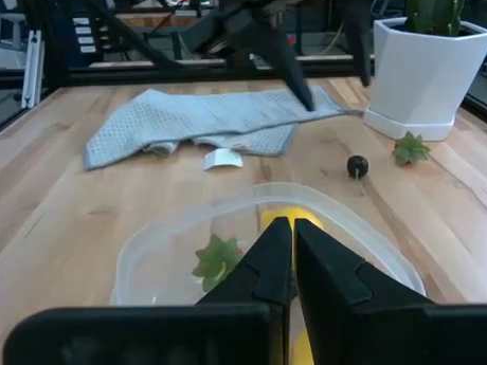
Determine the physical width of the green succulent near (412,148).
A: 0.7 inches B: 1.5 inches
B
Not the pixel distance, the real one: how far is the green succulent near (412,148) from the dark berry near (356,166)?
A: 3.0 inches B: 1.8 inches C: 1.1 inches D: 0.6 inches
A
